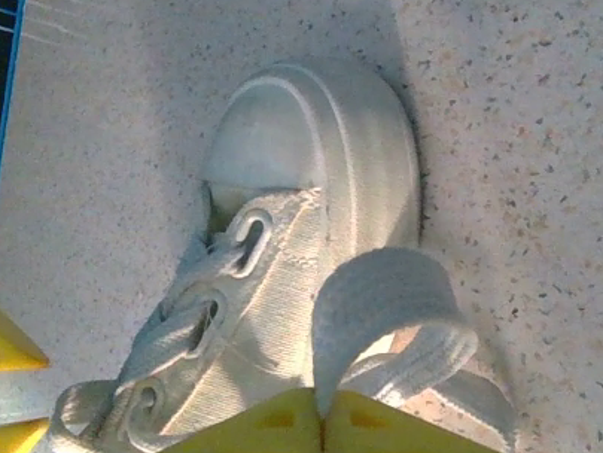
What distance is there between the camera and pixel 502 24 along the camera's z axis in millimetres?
190

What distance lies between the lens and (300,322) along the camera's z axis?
0.634 feet

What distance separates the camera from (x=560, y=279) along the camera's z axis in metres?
0.17

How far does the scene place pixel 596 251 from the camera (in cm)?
16.5

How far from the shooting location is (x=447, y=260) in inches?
7.92

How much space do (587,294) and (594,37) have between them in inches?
2.97

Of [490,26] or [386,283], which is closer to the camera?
[386,283]

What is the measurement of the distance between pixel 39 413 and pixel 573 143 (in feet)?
1.48

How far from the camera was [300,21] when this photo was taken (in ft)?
0.88

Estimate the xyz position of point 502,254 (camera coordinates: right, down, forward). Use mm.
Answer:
(65, 9, 186)

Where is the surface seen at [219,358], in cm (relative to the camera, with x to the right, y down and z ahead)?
(-2.7, 4.4, 19.5)

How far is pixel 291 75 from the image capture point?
201 millimetres

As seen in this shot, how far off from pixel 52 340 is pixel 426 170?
36.3 cm

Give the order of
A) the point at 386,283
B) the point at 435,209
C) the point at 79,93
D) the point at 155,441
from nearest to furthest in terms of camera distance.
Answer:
the point at 386,283 → the point at 155,441 → the point at 435,209 → the point at 79,93

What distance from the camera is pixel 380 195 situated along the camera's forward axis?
0.20 m

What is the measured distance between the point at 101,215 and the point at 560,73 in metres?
0.32

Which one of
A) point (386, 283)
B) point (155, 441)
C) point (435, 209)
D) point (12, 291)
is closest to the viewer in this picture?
point (386, 283)

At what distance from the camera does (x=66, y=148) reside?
0.47m

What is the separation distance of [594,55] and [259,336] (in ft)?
0.44

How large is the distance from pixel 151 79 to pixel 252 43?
10.5 cm

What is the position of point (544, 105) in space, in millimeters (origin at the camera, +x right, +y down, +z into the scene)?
(76, -38, 178)

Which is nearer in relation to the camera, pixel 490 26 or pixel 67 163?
pixel 490 26

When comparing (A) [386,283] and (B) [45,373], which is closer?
(A) [386,283]
